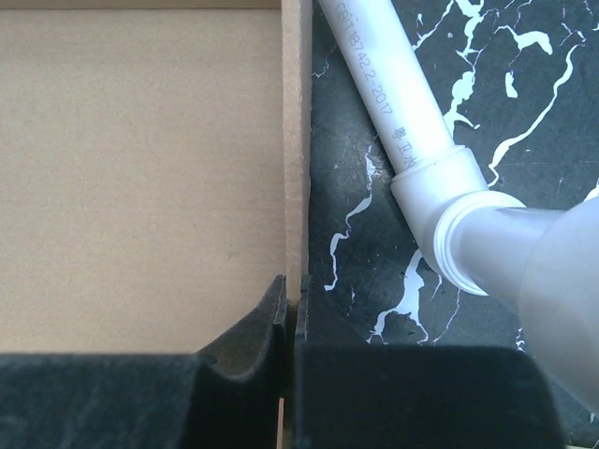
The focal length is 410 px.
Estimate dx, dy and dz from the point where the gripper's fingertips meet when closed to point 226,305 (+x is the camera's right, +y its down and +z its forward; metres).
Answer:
(-0.032, 0.017, 0.032)

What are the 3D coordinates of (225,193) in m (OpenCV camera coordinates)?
(-0.031, -0.013, 0.173)

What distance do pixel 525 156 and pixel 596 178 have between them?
3.1 centimetres

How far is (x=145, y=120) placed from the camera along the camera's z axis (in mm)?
173

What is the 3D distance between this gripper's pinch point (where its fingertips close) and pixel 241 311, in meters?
0.045

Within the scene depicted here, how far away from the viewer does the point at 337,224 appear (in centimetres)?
18.1

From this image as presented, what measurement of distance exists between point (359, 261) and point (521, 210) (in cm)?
8.7

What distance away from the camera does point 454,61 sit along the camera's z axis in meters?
0.170

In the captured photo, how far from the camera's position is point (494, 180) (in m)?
0.170

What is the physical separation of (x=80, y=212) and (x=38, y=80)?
5.8 centimetres

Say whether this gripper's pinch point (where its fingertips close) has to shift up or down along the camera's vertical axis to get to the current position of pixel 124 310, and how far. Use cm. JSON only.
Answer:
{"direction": "down", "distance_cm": 2.0}

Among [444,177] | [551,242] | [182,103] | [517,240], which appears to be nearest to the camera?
[551,242]

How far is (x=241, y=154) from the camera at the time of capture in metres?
0.170

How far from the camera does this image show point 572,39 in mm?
163

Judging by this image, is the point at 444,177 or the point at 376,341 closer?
the point at 444,177

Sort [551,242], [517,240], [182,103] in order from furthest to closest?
[182,103]
[517,240]
[551,242]

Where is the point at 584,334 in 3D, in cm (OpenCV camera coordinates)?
(4.1, 1.6, 5.6)

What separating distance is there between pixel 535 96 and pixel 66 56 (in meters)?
0.198

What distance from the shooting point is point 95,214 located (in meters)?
0.181

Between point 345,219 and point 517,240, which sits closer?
point 517,240

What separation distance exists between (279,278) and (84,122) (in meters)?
0.113

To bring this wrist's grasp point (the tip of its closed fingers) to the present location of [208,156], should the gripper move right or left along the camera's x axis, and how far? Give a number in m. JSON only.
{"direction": "left", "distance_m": 0.037}

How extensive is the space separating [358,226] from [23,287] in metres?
0.156

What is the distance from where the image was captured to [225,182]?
6.79 inches

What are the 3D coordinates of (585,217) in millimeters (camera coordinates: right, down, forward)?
(47, -1, 64)

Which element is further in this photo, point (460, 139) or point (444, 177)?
point (460, 139)

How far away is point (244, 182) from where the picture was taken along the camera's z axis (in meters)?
0.171
